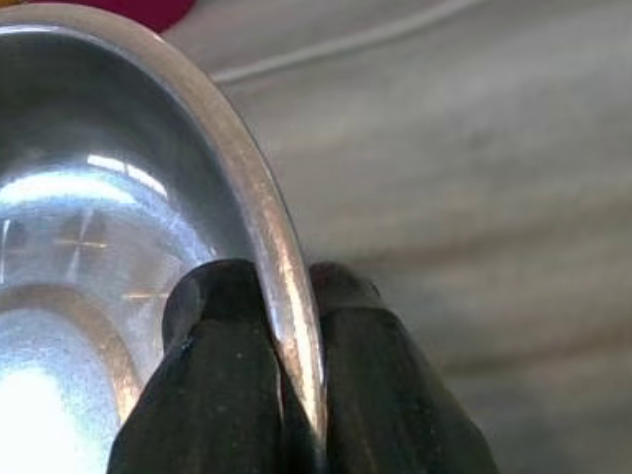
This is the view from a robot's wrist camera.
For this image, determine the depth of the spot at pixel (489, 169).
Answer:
Roughly 0.182 m.
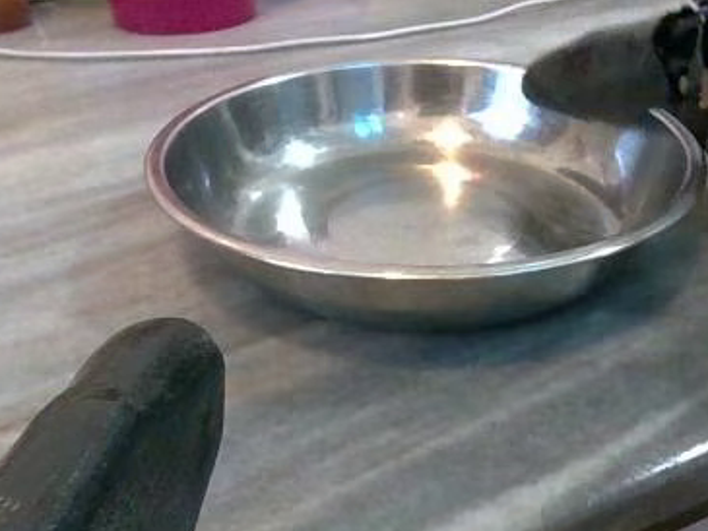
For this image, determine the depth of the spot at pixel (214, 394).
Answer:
Roughly 0.095 m.
